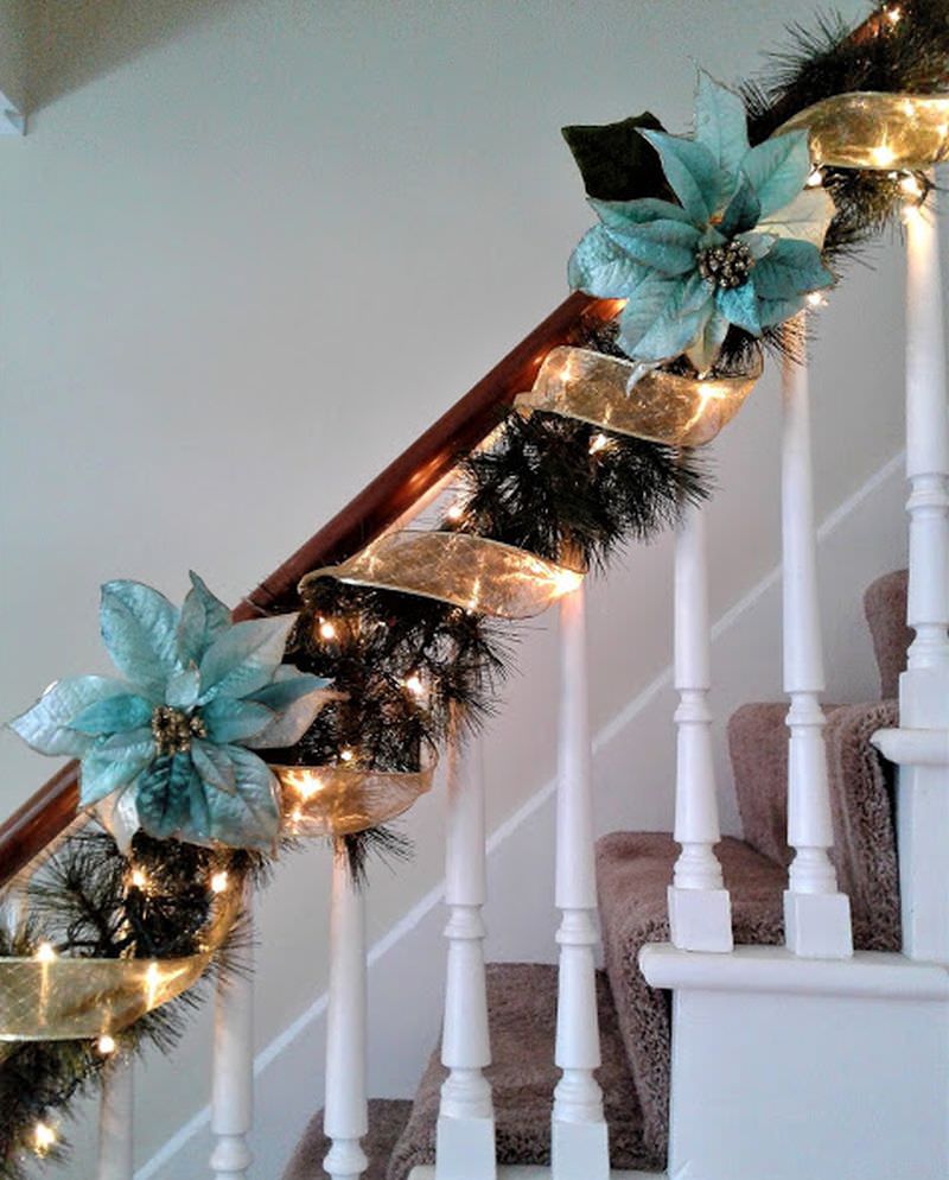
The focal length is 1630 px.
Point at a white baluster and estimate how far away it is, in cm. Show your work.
Location: (806, 711)
Endpoints: (801, 317), (815, 953)
Span in pixels = sqrt((815 - 801)**2 + (953 - 317)**2) = 636 px
Actual span ~ 58.0 cm
Depth = focal length * actual span / span in pixels = 1630 * 58.0 / 636 = 148.6 cm
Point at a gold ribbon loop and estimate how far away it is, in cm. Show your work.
Location: (457, 572)
Endpoints: (307, 575), (578, 584)
Span in pixels = sqrt((578 - 307)**2 + (584 - 575)**2) = 271 px
Actual span ~ 23.9 cm
Depth = focal length * actual span / span in pixels = 1630 * 23.9 / 271 = 143.8 cm
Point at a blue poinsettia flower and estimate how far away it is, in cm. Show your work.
Location: (182, 716)
Endpoints: (58, 680), (291, 744)
Span in pixels = sqrt((291 - 58)**2 + (744 - 680)**2) = 242 px
Actual span ~ 20.1 cm
Depth = focal length * actual span / span in pixels = 1630 * 20.1 / 242 = 135.4 cm
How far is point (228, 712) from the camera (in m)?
1.357
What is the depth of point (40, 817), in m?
1.428
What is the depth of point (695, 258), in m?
1.404
